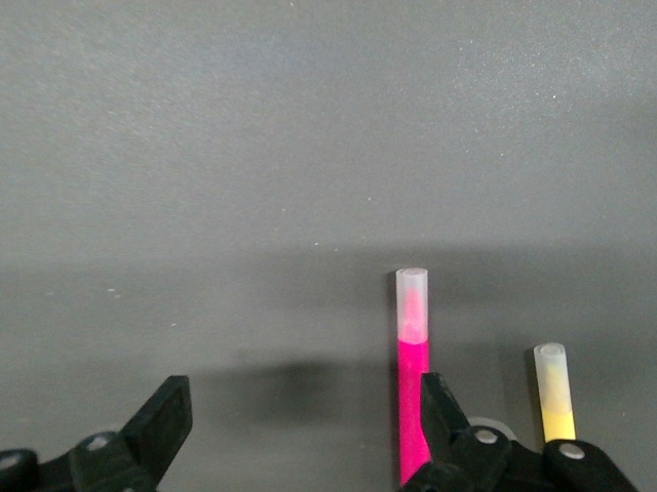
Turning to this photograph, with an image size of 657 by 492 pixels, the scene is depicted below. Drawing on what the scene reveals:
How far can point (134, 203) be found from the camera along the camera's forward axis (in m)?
0.185

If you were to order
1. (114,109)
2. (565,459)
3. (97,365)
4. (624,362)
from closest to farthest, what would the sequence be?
(565,459) < (114,109) < (97,365) < (624,362)

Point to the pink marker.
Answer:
(413, 379)

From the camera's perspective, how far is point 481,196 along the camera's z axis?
0.649ft

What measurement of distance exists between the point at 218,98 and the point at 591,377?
24.5cm

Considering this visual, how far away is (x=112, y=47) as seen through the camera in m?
0.172

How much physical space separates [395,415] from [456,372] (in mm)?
40

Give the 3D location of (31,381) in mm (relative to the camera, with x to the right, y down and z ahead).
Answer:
(-149, 65, 196)

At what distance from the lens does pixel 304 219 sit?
0.193 meters

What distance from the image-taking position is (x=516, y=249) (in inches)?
8.04

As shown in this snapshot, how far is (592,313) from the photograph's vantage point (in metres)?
0.214

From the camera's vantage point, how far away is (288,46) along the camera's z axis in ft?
0.583

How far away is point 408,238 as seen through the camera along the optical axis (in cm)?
19.9

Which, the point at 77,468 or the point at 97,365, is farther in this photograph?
the point at 97,365

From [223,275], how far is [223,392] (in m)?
0.062

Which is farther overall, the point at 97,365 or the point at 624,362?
the point at 624,362

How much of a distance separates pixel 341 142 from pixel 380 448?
0.165 metres

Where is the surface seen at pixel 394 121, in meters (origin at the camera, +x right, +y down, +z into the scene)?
(0.030, -0.061, 0.188)
